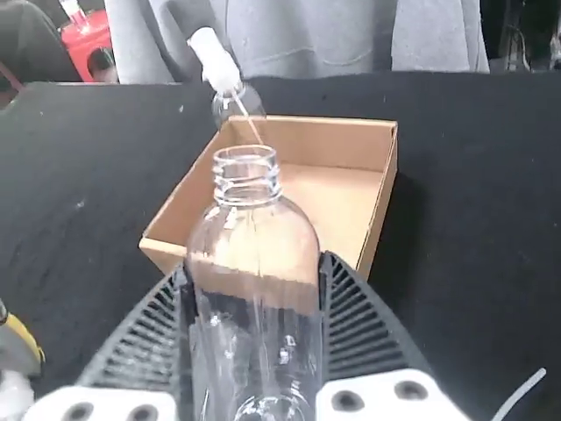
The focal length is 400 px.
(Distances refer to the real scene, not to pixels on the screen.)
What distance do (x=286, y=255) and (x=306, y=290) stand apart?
0.49 inches

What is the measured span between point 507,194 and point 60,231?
0.398 metres

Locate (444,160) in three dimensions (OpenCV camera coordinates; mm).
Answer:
(139, -37, 329)

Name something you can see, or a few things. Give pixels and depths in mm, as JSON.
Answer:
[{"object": "bottle", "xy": [250, 238], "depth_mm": 111}, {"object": "box", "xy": [351, 194], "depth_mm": 326}]

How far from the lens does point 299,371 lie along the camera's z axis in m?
0.122

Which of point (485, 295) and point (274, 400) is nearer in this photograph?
point (274, 400)

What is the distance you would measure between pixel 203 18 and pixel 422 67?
0.308m

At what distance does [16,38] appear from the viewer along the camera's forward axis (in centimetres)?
115.5

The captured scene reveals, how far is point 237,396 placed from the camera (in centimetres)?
12.1

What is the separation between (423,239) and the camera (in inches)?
11.29

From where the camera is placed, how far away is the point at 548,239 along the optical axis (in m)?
0.264

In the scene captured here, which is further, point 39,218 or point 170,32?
point 170,32

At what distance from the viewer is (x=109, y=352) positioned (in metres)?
0.088

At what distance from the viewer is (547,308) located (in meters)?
0.238

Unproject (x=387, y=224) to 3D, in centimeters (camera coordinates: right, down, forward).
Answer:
(8.5, 1.4, 30.3)

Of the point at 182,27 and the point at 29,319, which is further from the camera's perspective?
the point at 182,27

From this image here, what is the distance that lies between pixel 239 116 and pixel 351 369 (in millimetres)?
265

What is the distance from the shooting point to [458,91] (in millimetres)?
377
